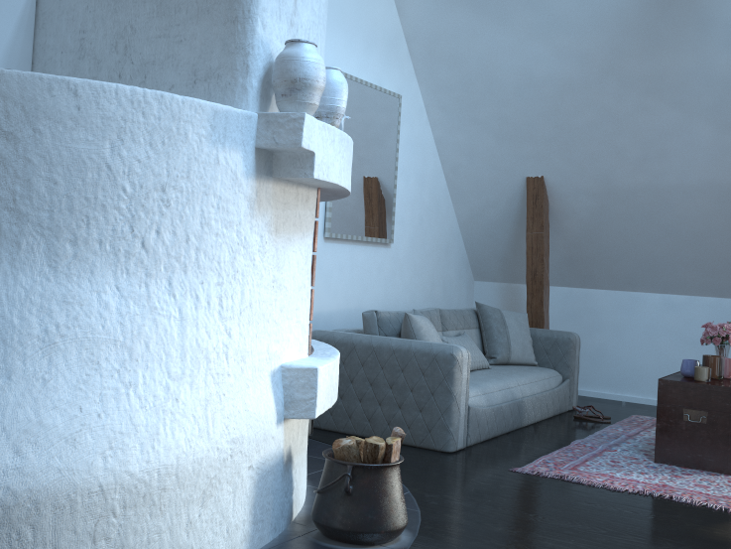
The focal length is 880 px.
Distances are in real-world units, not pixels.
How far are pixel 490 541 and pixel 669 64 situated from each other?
4074 millimetres

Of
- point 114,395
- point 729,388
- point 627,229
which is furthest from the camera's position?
point 627,229

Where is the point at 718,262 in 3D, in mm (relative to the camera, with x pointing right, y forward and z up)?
(2823, 7195, 100)

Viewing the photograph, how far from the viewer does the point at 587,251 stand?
303 inches

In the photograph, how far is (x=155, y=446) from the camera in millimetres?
2691

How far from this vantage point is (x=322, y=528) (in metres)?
3.42

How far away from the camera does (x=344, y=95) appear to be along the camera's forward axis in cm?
347

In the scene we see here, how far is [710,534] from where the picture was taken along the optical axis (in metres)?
3.88

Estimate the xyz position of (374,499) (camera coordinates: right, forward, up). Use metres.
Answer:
(0.03, 3.38, -0.85)

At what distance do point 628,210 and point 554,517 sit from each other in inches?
152

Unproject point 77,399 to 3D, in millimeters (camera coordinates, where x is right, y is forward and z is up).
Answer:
(-840, 2550, -365)

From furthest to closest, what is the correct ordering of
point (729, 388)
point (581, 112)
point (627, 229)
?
point (627, 229) > point (581, 112) > point (729, 388)

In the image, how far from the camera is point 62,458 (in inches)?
95.9

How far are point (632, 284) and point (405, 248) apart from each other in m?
2.05

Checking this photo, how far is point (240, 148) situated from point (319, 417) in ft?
9.14

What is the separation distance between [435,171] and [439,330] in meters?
1.84

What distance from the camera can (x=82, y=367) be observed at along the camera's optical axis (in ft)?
8.55

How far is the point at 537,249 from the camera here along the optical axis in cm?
749

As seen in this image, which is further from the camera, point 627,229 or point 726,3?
point 627,229

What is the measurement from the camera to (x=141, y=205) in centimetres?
283

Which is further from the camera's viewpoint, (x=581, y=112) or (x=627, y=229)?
(x=627, y=229)

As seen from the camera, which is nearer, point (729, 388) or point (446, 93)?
point (729, 388)

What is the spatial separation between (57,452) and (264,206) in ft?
4.02
